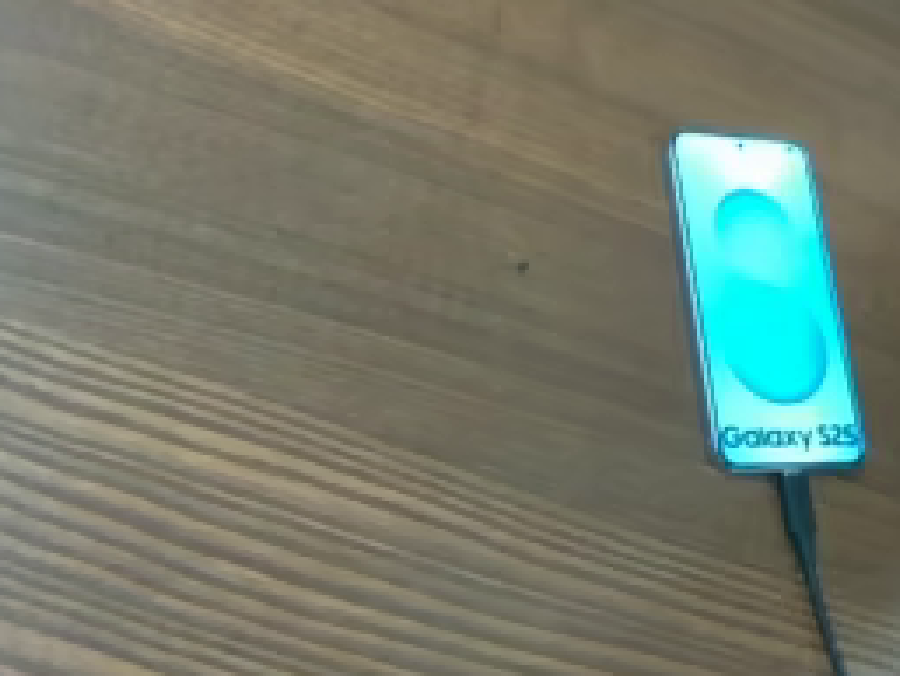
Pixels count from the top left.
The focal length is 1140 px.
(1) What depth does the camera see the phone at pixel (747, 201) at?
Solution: Roughly 48.4 cm
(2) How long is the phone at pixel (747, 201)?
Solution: Roughly 14.3 cm
